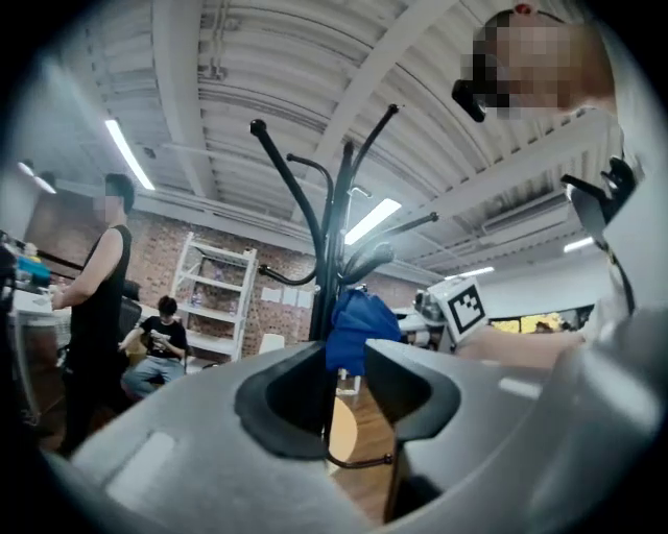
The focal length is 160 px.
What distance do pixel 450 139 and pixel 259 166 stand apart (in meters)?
1.882

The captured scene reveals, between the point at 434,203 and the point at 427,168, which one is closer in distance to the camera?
the point at 427,168

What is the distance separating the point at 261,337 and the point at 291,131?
8.928 ft

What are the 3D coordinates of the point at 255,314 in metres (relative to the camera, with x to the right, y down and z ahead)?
(-1.300, 0.766, 2.224)

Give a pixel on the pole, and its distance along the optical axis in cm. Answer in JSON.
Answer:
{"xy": [331, 261], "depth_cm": 23.5}

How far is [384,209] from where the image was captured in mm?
1450

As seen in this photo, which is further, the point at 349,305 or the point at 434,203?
the point at 434,203

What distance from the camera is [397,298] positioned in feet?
11.596

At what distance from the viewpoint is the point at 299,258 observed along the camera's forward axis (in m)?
2.775

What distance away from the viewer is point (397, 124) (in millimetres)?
1082

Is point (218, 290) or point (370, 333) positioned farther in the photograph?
point (218, 290)

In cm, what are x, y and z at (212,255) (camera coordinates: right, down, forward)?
(-191.6, -15.7, 201.2)

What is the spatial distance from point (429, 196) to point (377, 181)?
2.455 feet

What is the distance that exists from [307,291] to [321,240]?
100.23 inches

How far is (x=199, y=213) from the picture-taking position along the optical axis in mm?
2121

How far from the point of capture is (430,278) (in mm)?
4224

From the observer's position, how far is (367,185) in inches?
73.31

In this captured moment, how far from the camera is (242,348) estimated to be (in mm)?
2010
